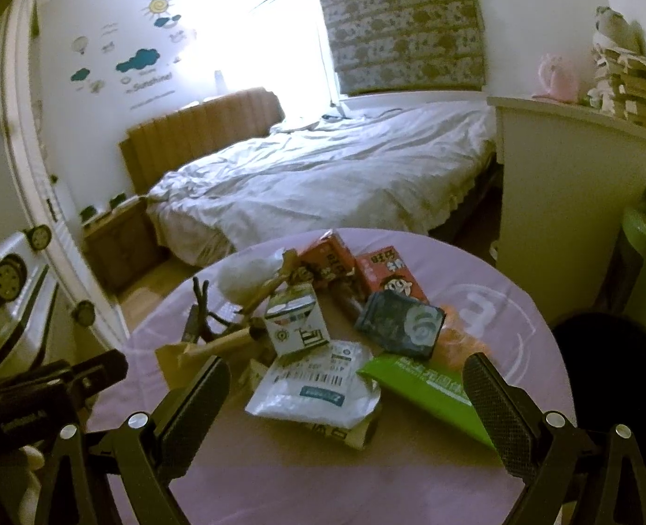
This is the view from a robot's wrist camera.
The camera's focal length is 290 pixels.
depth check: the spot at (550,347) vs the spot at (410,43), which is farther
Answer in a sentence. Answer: Comparing how far the spot at (550,347) and the spot at (410,43) are from the camera, the farther is the spot at (410,43).
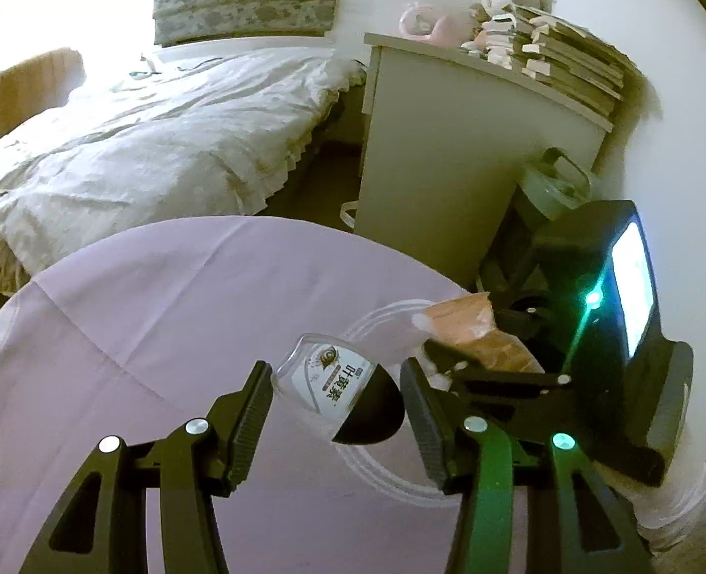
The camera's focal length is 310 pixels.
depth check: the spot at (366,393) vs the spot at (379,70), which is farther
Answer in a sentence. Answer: Comparing how far the spot at (366,393) and the spot at (379,70) are from the camera, the farther is the spot at (379,70).
